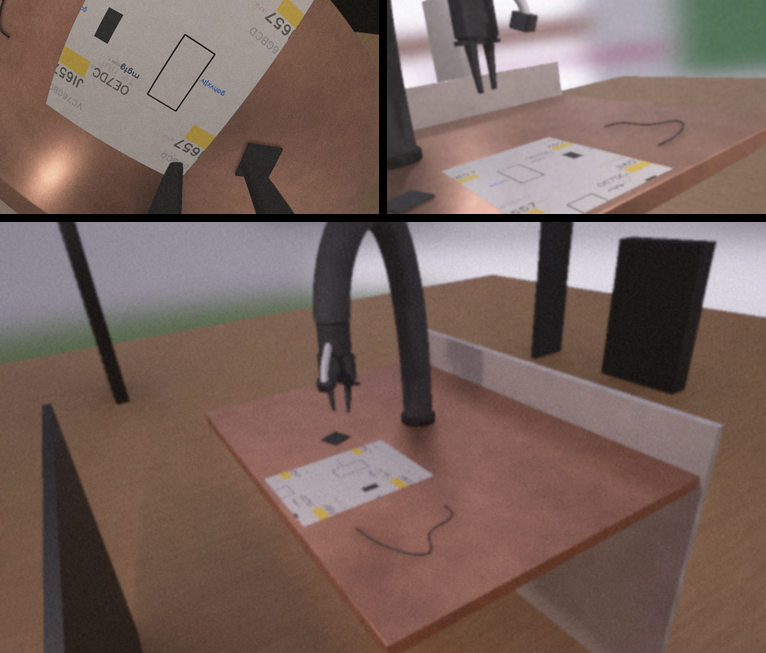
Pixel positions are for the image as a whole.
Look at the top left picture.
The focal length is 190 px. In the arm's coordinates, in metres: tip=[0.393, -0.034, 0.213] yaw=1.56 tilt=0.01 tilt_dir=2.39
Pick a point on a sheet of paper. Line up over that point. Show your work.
Sheet of paper: at (166, 70)
Spot straight below the gripper: (198, 90)
Offset right in the image ~ -0.032 m
Offset up in the image ~ 0.023 m
Image right, in the arm's axes = (cos(yaw), sin(yaw)) = (cos(1.56), sin(1.56)) = (0.011, 1.000)
Image up, in the arm's axes = (-sin(yaw), cos(yaw)) = (-1.000, 0.011)
Move = offset right * image right + offset up * image up = -0.032 * (0.011, 1.000) + 0.023 * (-1.000, 0.011) = (-0.023, -0.032) m
New position = tip + move = (0.393, -0.034) + (-0.023, -0.032) = (0.370, -0.066) m
Length of the move = sqrt((-0.023)**2 + (-0.032)**2) = 0.039 m
Lined up to begin with (within 0.02 m)? 0.039 >= 0.02, so no
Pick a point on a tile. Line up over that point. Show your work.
Tile: at (261, 157)
Spot straight below the gripper: (198, 90)
Offset right in the image ~ 0.082 m
Offset up in the image ~ -0.090 m
Image right, in the arm's axes = (cos(yaw), sin(yaw)) = (cos(1.56), sin(1.56)) = (0.011, 1.000)
Image up, in the arm's axes = (-sin(yaw), cos(yaw)) = (-1.000, 0.011)
Move = offset right * image right + offset up * image up = 0.082 * (0.011, 1.000) + (-0.090) * (-1.000, 0.011) = (0.091, 0.081) m
New position = tip + move = (0.393, -0.034) + (0.091, 0.081) = (0.484, 0.047) m
Length of the move = sqrt(0.091**2 + 0.081**2) = 0.122 m
Lined up to begin with (within 0.02 m)? 0.122 >= 0.02, so no
